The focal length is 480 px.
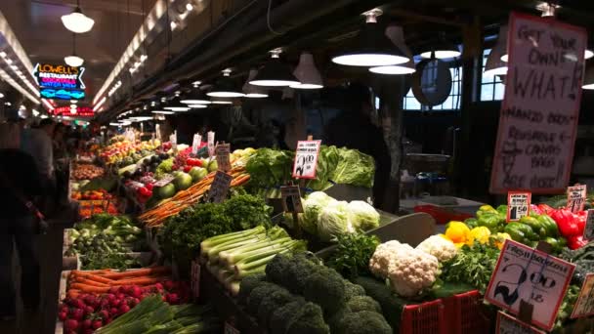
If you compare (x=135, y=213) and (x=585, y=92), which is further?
(x=585, y=92)

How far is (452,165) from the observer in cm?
1552

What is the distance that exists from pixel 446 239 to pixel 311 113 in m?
8.00

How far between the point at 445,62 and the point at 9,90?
25935 mm

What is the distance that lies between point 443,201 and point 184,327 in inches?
208

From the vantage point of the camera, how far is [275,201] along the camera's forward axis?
12.8 feet

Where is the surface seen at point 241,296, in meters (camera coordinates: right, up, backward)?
(-0.27, -0.64, -2.37)

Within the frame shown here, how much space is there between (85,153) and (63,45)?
12.1 ft

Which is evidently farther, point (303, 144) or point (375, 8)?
point (303, 144)

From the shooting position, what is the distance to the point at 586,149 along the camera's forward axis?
1129 cm

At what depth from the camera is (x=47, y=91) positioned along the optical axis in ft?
70.5

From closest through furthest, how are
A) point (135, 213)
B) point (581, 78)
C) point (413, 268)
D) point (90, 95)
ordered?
point (581, 78) → point (413, 268) → point (135, 213) → point (90, 95)

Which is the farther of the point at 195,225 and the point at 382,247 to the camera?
the point at 195,225

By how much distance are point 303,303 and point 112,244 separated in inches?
140

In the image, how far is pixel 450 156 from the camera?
16.5 meters

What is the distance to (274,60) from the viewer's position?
4020 mm

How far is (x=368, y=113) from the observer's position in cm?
683

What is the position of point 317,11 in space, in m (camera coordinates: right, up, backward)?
(0.11, 0.85, -2.60)

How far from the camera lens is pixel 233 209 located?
3373mm

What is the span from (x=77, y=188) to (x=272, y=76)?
6774 millimetres

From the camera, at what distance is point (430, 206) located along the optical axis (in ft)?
20.4

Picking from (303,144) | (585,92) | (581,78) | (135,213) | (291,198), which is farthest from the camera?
(585,92)

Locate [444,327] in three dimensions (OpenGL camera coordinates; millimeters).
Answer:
(624, -682, -2020)
